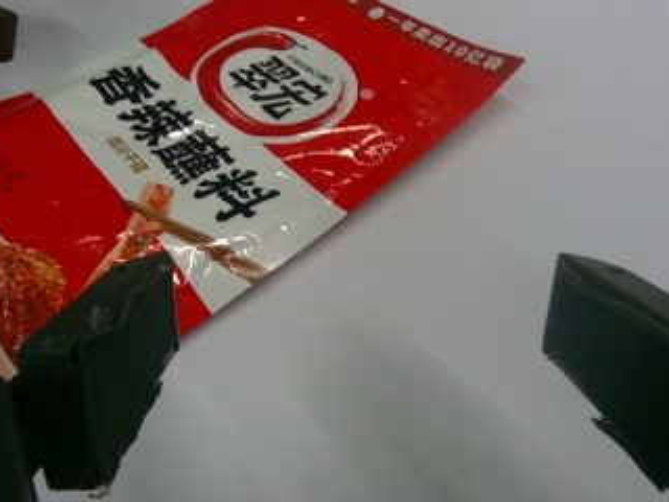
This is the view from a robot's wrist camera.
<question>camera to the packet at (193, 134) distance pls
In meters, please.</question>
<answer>0.185 m.</answer>
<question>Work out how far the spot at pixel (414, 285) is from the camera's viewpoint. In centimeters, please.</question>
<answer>15.3 cm.</answer>
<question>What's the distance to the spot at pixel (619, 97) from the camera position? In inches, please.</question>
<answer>7.9 in.</answer>
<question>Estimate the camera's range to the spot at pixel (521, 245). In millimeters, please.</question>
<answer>161 mm.</answer>
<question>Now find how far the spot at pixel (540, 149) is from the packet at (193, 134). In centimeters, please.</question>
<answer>14.1 cm.</answer>
